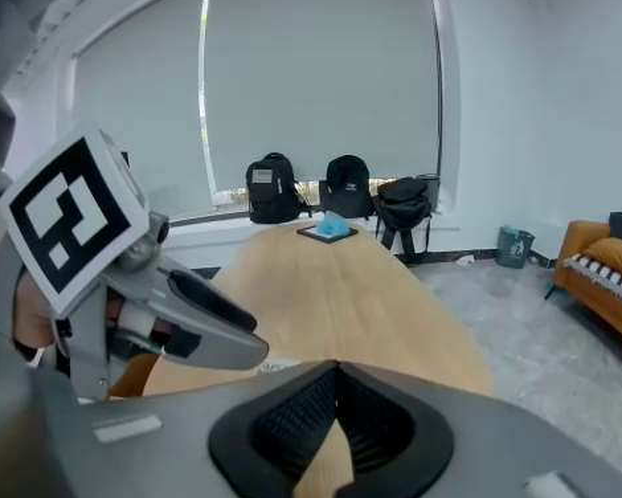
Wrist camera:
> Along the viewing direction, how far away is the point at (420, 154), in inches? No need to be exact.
53 in
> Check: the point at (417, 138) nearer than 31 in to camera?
no
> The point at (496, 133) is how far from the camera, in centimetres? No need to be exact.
98 cm
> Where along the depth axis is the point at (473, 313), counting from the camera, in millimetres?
841 mm
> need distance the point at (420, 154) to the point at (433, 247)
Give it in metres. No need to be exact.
0.73 m
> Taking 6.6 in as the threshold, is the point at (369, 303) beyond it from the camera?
yes
